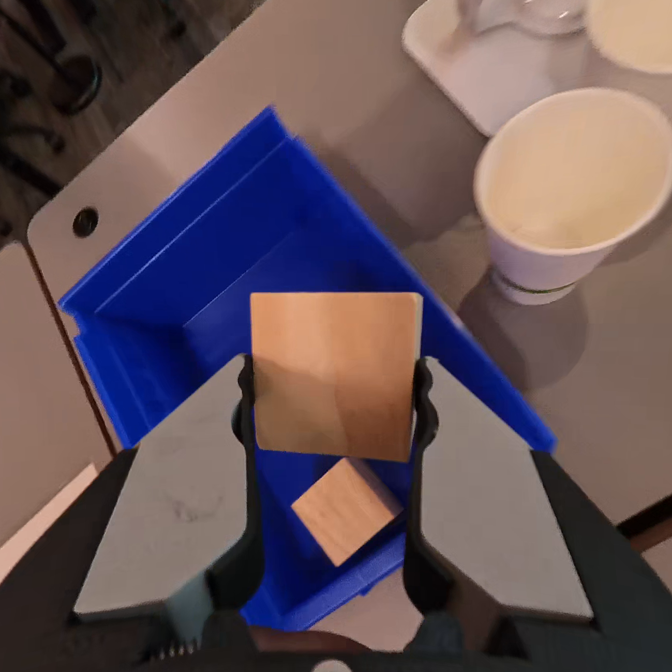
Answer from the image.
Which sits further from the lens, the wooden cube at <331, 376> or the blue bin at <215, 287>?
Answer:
blue bin
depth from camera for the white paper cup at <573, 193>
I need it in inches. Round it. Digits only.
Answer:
11
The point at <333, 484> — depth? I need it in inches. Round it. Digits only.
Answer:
11
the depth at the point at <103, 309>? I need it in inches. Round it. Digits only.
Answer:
13
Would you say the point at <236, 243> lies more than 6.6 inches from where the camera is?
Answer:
Yes
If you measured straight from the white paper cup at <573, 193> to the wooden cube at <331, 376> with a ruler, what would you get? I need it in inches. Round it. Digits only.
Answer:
10
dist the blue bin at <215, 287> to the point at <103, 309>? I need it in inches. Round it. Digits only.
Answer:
4
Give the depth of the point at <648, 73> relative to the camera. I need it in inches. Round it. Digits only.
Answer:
9
